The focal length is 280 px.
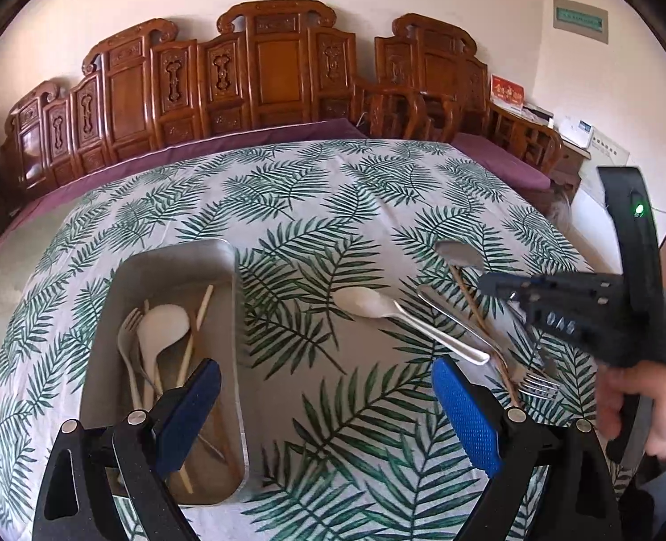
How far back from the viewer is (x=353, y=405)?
0.182 meters

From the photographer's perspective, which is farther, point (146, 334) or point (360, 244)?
point (360, 244)

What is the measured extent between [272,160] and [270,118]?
0.727 m

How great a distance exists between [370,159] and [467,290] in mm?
346

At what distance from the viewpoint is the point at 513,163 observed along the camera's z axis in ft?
3.080

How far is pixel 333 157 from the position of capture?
1.652 ft

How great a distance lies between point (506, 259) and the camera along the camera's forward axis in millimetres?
311

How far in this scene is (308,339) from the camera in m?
0.221

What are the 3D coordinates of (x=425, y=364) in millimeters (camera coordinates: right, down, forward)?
(76, 77, 207)

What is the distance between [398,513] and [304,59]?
1.353 meters

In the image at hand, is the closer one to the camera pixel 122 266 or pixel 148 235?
pixel 122 266

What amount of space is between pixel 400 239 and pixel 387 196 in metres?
0.106

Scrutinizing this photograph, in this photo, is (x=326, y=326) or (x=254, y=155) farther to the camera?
(x=254, y=155)

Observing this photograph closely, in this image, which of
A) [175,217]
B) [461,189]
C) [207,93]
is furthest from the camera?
[207,93]

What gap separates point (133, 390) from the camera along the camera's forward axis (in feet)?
0.523

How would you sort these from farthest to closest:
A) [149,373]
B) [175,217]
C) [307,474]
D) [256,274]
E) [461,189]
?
[461,189]
[175,217]
[256,274]
[149,373]
[307,474]

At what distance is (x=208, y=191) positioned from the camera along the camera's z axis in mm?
400

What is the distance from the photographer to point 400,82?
3.510 ft

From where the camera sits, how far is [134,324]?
19.5cm

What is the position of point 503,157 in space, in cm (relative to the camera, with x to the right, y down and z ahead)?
(75.3, -50.6, 96.6)

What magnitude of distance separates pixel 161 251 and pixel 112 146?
1206 millimetres

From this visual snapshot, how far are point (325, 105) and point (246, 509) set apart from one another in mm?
1301

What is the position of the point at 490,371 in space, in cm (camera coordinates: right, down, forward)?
(13.9, 8.7, 20.1)
